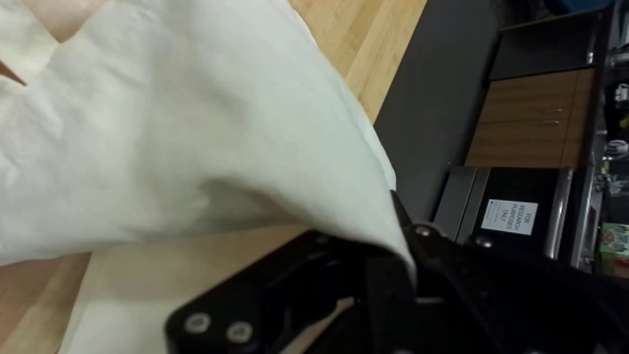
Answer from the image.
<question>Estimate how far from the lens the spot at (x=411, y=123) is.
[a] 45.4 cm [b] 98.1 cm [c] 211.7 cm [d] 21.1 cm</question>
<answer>c</answer>
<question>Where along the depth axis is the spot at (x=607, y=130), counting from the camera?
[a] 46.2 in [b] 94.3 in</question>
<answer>b</answer>
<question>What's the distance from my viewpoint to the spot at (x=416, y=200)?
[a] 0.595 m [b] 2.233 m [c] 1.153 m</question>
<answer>b</answer>
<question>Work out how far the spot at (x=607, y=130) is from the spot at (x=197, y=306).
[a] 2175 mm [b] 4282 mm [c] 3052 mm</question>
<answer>c</answer>
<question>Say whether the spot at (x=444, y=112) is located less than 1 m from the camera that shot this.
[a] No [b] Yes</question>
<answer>a</answer>
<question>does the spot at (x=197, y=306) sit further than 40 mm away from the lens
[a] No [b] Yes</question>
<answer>b</answer>
